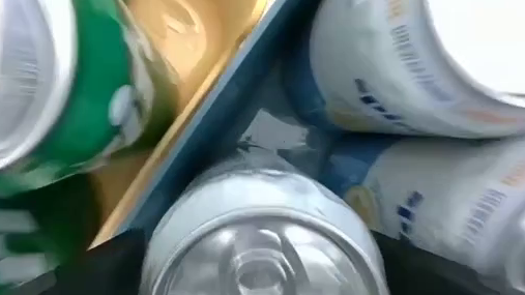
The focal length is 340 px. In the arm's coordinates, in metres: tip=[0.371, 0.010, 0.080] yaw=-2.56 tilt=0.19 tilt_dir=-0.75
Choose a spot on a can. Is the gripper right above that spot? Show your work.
Can: pixel (263, 269)
Spot straight below the gripper: (250, 237)
Offset right in the image ~ 0.002 m
Offset up in the image ~ 0.005 m (measured parallel to the ground, though from here the point appears below the landing spot)
Image right, in the arm's axes = (cos(yaw), sin(yaw)) = (cos(-2.56), sin(-2.56)) = (-0.836, -0.549)
Image up, in the arm's axes = (-sin(yaw), cos(yaw)) = (0.549, -0.836)
Move = offset right * image right + offset up * image up = 0.002 * (-0.836, -0.549) + 0.005 * (0.549, -0.836) = (0.001, -0.005) m
New position = tip + move = (0.371, 0.010) + (0.001, -0.005) = (0.372, 0.005) m
Length of the move = sqrt(0.001**2 + (-0.005)**2) = 0.005 m
Lined up (within 0.02 m)? 0.005 < 0.02, so yes
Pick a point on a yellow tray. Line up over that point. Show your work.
Yellow tray: pixel (199, 23)
Spot straight below the gripper: (250, 237)
Offset right in the image ~ -0.024 m
Offset up in the image ~ 0.086 m
Image right, in the arm's axes = (cos(yaw), sin(yaw)) = (cos(-2.56), sin(-2.56)) = (-0.836, -0.549)
Image up, in the arm's axes = (-sin(yaw), cos(yaw)) = (0.549, -0.836)
Move = offset right * image right + offset up * image up = -0.024 * (-0.836, -0.549) + 0.086 * (0.549, -0.836) = (0.067, -0.059) m
New position = tip + move = (0.371, 0.010) + (0.067, -0.059) = (0.438, -0.049) m
Length of the move = sqrt(0.067**2 + (-0.059)**2) = 0.089 m
Lined up before the move (within 0.02 m)? 0.089 >= 0.02, so no
